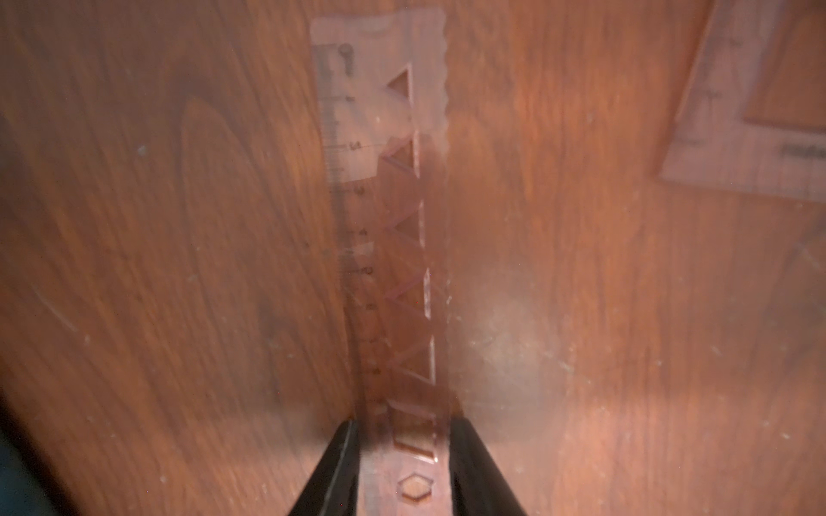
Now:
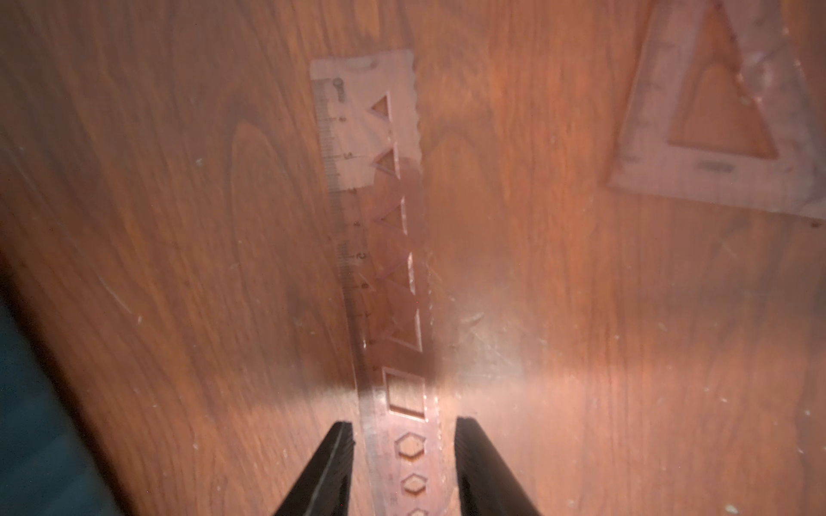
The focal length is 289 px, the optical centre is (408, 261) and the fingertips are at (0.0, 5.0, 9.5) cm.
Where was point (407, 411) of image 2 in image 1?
[413, 450]
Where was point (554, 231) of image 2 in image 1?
[587, 235]
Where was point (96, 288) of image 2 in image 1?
[32, 303]
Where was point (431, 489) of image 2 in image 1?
out of view
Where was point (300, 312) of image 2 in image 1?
[275, 332]
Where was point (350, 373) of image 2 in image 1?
[339, 402]
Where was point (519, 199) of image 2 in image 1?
[543, 194]
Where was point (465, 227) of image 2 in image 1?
[477, 230]
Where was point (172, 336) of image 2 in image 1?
[127, 359]
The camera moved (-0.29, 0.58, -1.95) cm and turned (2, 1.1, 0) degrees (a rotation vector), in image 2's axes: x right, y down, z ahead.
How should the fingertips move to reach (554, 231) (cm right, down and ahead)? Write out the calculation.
In image 1: (587, 235)
Lens distortion: small
Corrected for the turn = (587, 235) rotated by (-2, -1.1, 0) degrees = (579, 245)
Shift in x = 579 − 554 = 25 px
Pixels from centre = 579 − 408 = 171 px
Depth = (focal length × move right − pixels from centre × move ahead) / shift = (289 × (-0.29) − 171 × (-1.95)) / 25 = (-83.81 − (-333.45)) / 25 = 249.64 / 25 = 10.0 cm
Right of the camera = (x − centre x) × depth / focal length = (554 − 408) × 10.0 / 289 = 5.1 cm
Down from the camera = (y − centre y) × depth / focal length = (231 − 261) × 10.0 / 289 = -1.0 cm
From the fingertips = (right, down, depth) − fingertips = (5.1, -1.0, 10.0) − (0.0, 5.0, 9.5) = (5.1, -6.0, 0.5) cm
Between the fingers? no
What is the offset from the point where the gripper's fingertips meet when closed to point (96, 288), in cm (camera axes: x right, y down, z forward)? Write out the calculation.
In image 1: (32, 303)
Lens distortion: small
Corrected for the turn = (32, 303) rotated by (-2, -1.1, 0) degrees = (14, 315)
Shift in x = 14 − 96 = -82 px
Pixels from centre = 14 − 408 = -394 px
Depth = (focal length × move right − pixels from centre × move ahead) / shift = (289 × (-0.29) − (-394) × (-1.95)) / (-82) = (-83.81 − 768.3) / (-82) = -852.11 / (-82) = 10.4 cm
Right of the camera = (x − centre x) × depth / focal length = (96 − 408) × 10.4 / 289 = -11.2 cm
Down from the camera = (y − centre y) × depth / focal length = (288 − 261) × 10.4 / 289 = 1.0 cm
From the fingertips = (right, down, depth) − fingertips = (-11.2, 1.0, 10.4) − (0.0, 5.0, 9.5) = (-11.2, -4.0, 0.9) cm
Between the fingers? no
